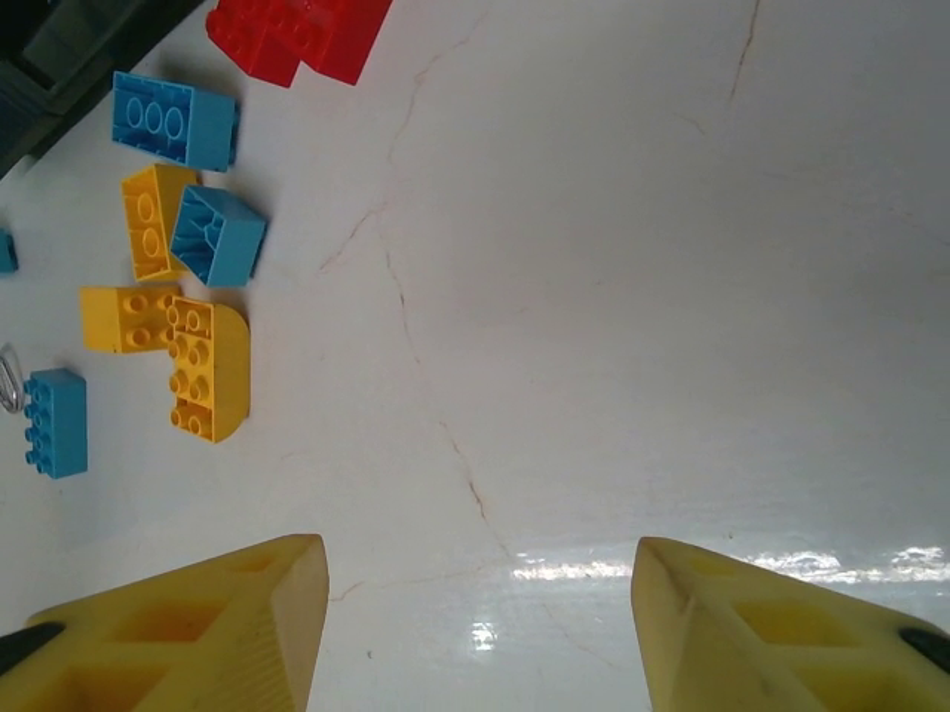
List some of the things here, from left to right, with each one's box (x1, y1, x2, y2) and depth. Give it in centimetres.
blue toy block: [24, 368, 88, 479]; 36.0 cm
yellow toy block: [80, 286, 181, 355]; 27.3 cm
blue toy block: [113, 71, 239, 172]; 24.0 cm
yellow toy block: [122, 165, 199, 282]; 26.1 cm
yellow toy block: [166, 297, 251, 442]; 25.4 cm
blue toy block: [171, 185, 267, 288]; 25.2 cm
red toy block: [206, 0, 300, 88]; 21.8 cm
red toy block: [310, 0, 392, 85]; 19.6 cm

